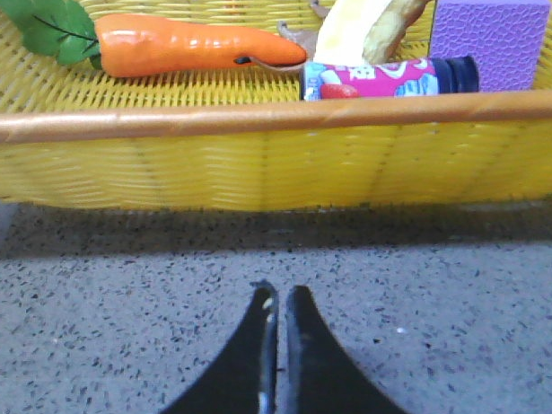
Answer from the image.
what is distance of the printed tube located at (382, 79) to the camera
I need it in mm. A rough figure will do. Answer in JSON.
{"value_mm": 202}
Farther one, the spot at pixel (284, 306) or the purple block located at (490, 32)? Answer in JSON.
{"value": "purple block located at (490, 32)"}
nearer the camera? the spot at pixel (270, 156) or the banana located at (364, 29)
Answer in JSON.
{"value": "spot at pixel (270, 156)"}
